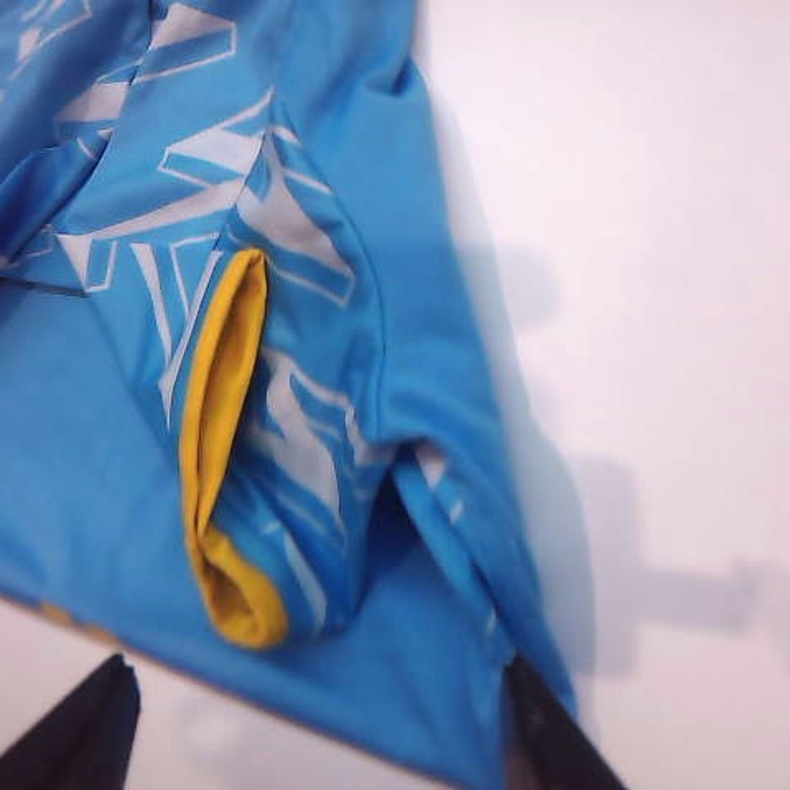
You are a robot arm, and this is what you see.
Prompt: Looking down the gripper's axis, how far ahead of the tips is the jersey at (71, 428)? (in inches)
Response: 7.9

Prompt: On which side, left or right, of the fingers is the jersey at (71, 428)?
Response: left

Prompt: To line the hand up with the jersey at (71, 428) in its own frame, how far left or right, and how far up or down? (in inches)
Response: 5.2 left, 3.9 down

